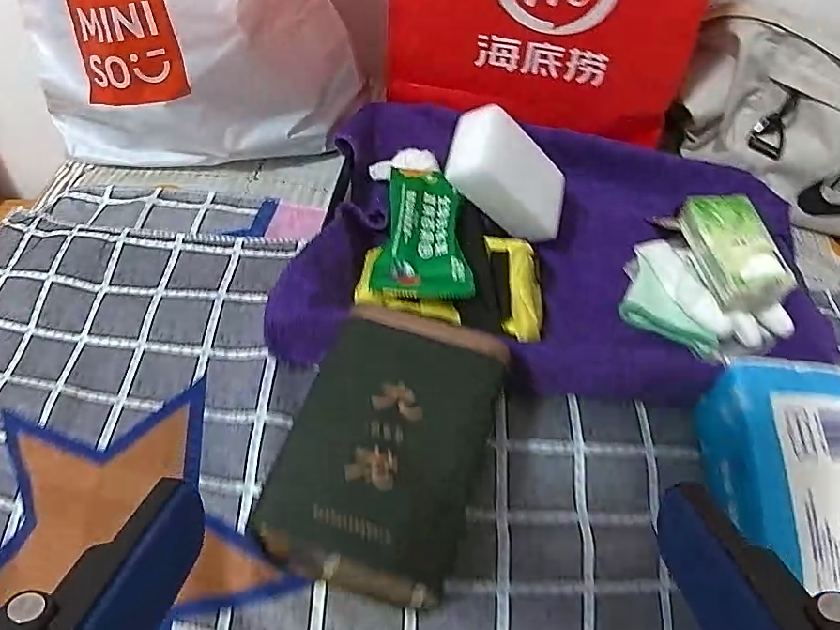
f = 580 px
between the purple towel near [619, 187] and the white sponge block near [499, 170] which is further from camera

the purple towel

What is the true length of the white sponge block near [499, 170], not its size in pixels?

9.0 cm

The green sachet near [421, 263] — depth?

31.8 cm

